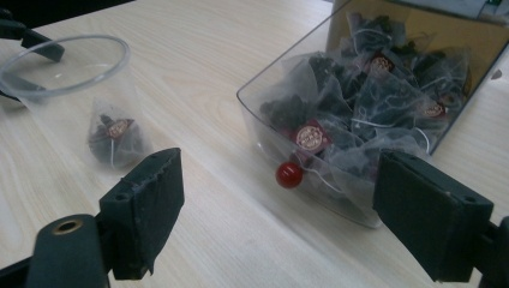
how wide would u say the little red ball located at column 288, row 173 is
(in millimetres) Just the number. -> 17
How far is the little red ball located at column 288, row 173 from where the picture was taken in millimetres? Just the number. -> 165
